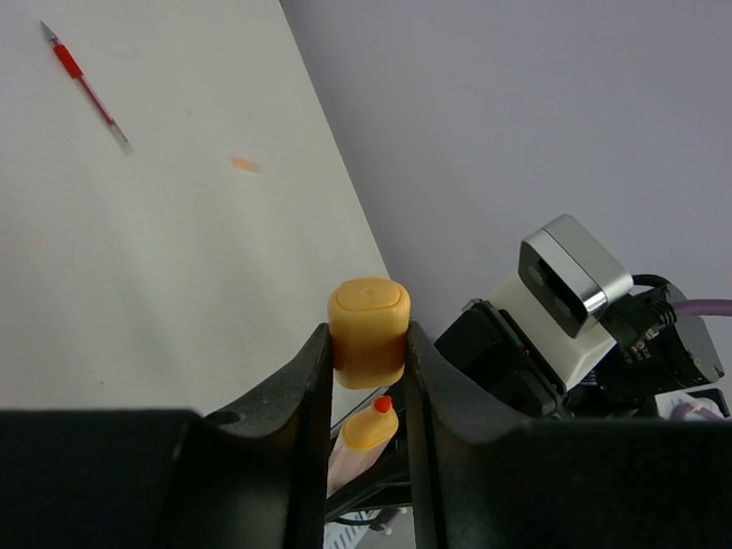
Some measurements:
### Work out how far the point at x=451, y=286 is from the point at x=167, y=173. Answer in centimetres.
approx. 49.9 centimeters

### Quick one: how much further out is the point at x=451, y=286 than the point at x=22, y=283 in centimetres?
approx. 45.6 centimeters

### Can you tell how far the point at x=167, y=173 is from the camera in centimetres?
approx. 48.2 centimeters

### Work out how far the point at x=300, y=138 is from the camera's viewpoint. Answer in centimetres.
approx. 69.7 centimeters

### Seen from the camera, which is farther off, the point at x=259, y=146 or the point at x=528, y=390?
the point at x=259, y=146

